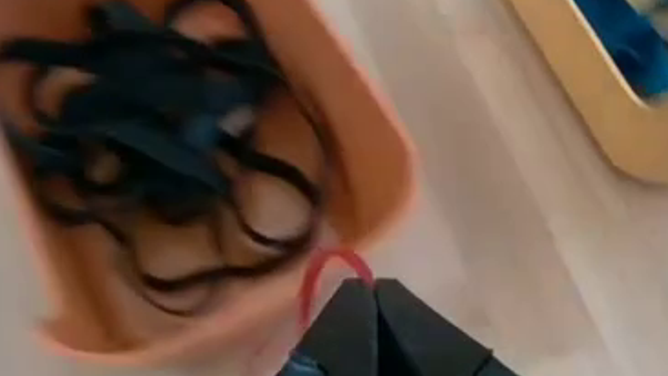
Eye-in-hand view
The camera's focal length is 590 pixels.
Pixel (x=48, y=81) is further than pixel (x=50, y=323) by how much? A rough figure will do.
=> approx. 0.07 meters
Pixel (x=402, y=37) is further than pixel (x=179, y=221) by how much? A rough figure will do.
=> approx. 0.07 meters
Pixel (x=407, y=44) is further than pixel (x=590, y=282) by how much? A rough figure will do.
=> approx. 0.06 meters
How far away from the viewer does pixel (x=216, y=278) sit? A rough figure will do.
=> approx. 0.27 meters
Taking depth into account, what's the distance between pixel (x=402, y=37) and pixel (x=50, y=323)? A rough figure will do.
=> approx. 0.24 meters
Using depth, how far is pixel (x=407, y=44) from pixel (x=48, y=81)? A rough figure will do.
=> approx. 0.19 meters
